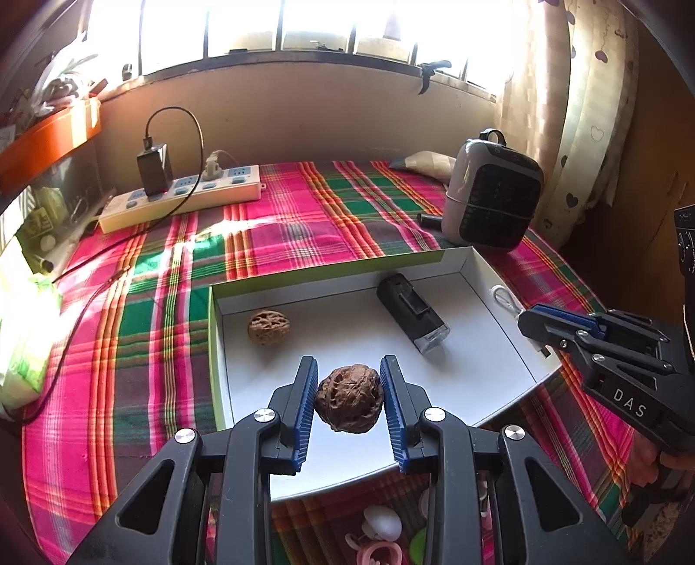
Q1. How wide should I open the fingers to get around the smaller walnut located at (269, 326) (cm)? Answer in JSON.
A1. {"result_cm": 2.9}

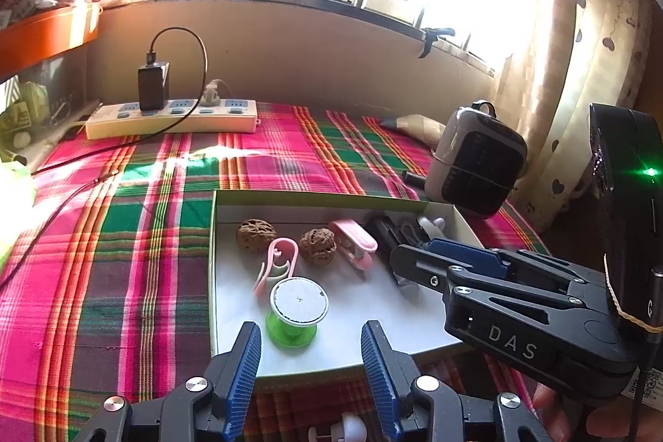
Q2. How wide should I open the fingers to get around the pink clip located at (355, 242) (cm)? Answer in JSON.
A2. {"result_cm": 2.8}

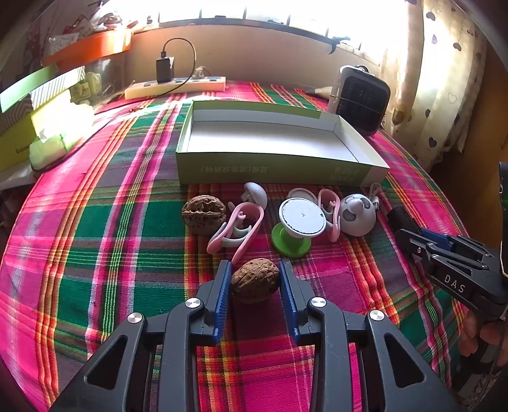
Q3. How wide should I open the fingers to get around the walnut located at (253, 284) (cm)? Answer in JSON.
A3. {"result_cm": 3.0}

